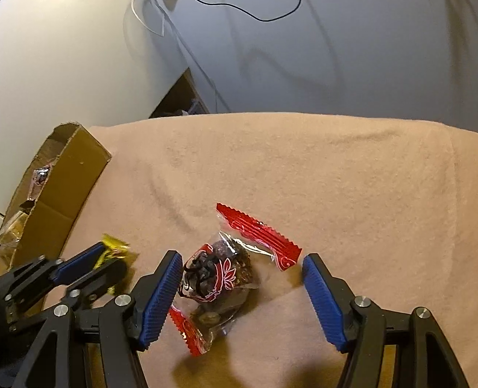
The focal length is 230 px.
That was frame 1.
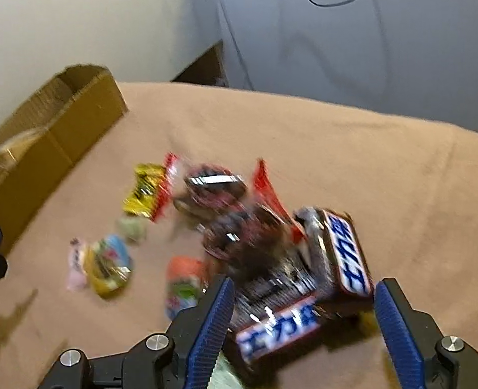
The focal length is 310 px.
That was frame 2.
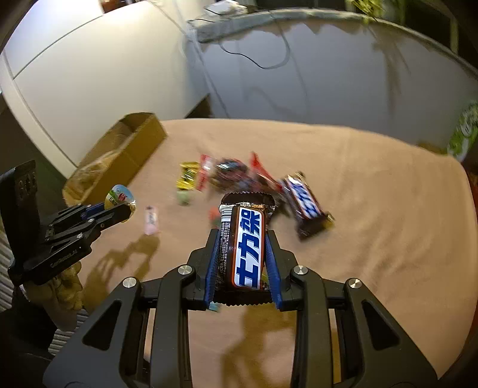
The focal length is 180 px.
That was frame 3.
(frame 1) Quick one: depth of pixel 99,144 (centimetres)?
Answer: I'd say 23.6 centimeters.
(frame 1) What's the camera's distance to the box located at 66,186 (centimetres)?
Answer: It's roughly 20.2 centimeters from the lens.
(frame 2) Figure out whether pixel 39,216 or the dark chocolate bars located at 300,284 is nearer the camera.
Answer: The closer one is the dark chocolate bars located at 300,284.
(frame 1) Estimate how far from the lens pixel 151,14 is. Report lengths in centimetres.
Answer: The depth is 43.2 centimeters.
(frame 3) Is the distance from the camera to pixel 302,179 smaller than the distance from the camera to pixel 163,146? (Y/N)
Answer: Y.
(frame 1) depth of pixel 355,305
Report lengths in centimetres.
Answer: About 6.9 centimeters.
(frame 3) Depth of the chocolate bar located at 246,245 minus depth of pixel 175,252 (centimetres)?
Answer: -10.9 centimeters.
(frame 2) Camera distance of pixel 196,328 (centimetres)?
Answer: Pixel 196,328 sits about 8.7 centimeters away.
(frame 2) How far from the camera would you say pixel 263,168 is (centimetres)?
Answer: 20.7 centimeters, roughly.
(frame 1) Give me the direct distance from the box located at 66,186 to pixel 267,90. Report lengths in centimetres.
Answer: Looks like 58.7 centimeters.
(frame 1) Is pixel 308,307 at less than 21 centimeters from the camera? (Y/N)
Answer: Y.
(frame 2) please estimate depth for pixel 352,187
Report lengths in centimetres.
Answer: Close to 20.6 centimeters.
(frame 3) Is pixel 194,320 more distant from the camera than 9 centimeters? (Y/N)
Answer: Y.
